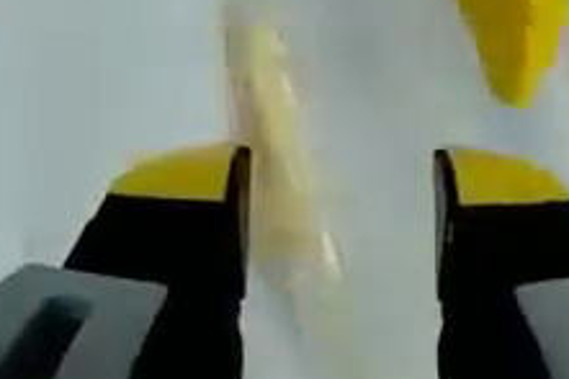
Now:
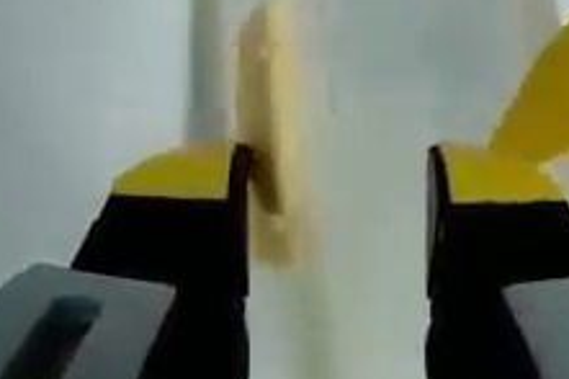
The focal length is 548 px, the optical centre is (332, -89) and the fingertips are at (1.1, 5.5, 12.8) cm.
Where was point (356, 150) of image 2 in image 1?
[367, 153]
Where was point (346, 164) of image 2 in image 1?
[360, 168]
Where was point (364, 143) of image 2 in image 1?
[371, 145]
